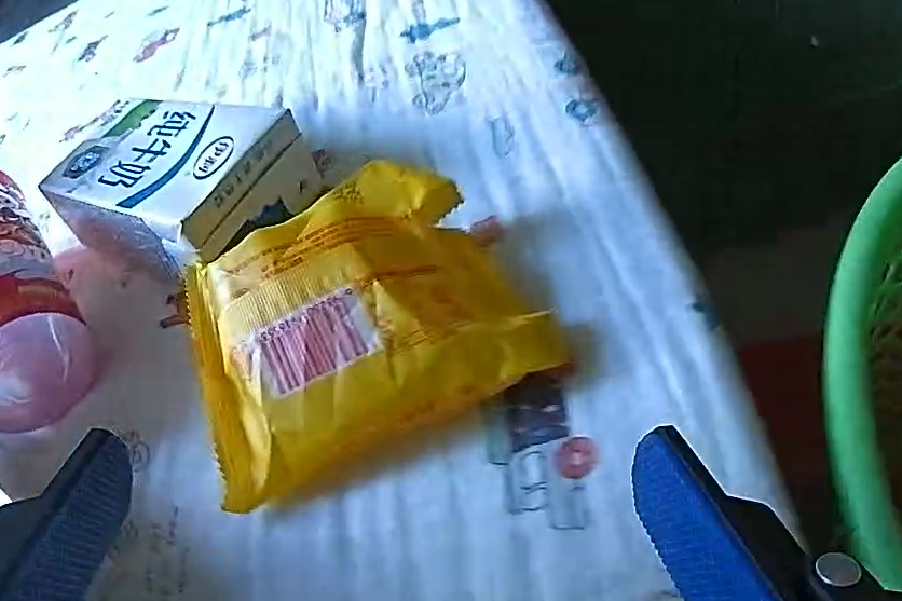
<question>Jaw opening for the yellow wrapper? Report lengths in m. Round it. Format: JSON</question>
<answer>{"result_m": 0.09}</answer>
